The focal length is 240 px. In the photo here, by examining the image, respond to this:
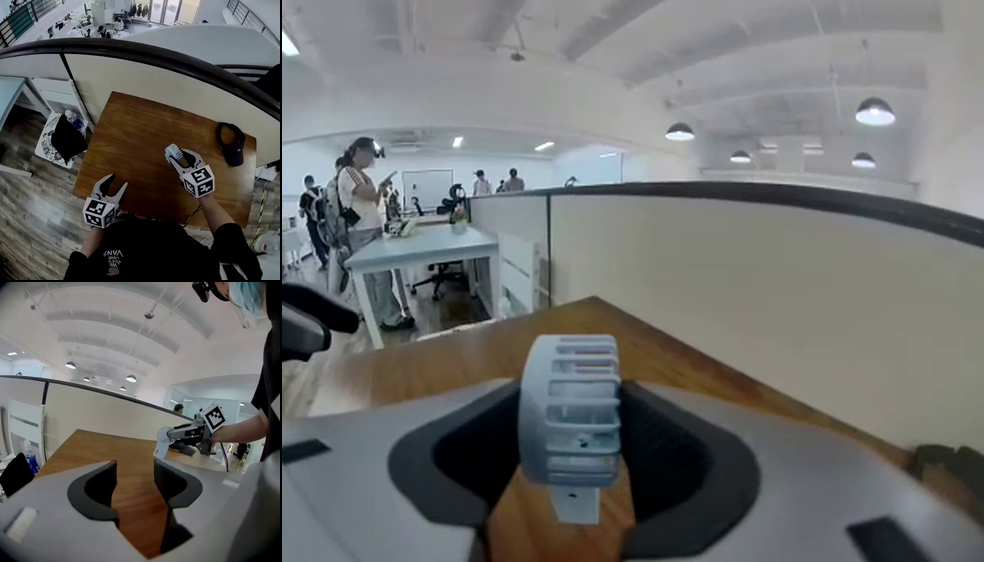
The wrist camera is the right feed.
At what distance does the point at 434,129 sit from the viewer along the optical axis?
2.416 m

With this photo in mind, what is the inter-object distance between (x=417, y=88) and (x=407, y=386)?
4.364 meters

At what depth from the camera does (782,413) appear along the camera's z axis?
295 mm

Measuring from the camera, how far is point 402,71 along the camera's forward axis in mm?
1686

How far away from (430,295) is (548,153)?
14.112 ft

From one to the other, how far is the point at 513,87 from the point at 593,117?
5.222 ft

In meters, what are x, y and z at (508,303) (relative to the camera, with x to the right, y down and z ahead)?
(-0.395, 0.078, 0.701)

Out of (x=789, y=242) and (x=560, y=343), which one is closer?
(x=560, y=343)

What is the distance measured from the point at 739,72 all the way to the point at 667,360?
16.950 feet

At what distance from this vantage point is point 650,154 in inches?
207.84

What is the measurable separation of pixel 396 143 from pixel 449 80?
7.245 ft

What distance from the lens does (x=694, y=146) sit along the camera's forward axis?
5.842 metres

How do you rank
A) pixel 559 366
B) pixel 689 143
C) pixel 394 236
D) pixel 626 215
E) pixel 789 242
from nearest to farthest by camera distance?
pixel 559 366, pixel 789 242, pixel 626 215, pixel 394 236, pixel 689 143

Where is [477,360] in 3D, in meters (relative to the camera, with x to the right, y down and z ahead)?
(-0.241, 0.134, 0.325)

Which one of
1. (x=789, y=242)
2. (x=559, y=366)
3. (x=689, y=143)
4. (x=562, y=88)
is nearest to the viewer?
(x=559, y=366)

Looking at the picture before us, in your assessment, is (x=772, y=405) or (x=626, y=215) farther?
(x=626, y=215)

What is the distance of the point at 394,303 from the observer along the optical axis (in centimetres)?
125.2

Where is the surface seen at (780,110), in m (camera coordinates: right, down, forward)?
(3.347, -3.489, 4.269)

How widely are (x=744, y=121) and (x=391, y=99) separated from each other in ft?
22.835

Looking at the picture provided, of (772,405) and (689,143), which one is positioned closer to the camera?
(772,405)

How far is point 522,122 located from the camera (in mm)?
3195

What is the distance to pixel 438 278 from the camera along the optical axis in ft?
6.605

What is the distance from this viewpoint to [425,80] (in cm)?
197.5
